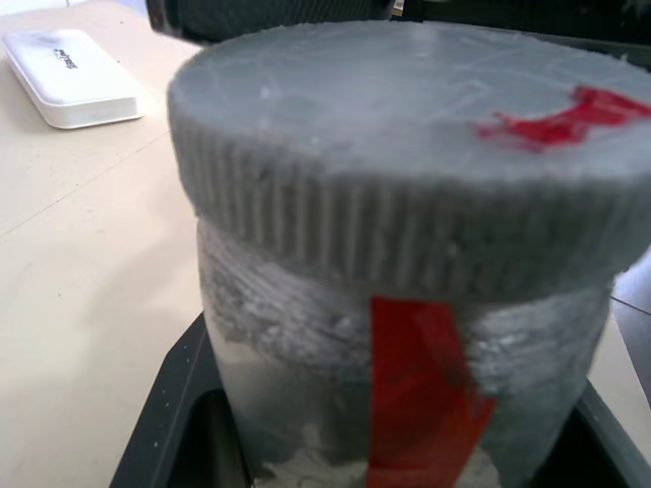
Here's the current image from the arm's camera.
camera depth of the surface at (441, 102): 5.5 centimetres
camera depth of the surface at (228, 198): 5.2 centimetres
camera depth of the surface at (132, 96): 25.7 centimetres
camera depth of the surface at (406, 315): 5.2 centimetres
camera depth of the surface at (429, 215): 4.5 centimetres
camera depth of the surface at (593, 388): 6.4 centimetres
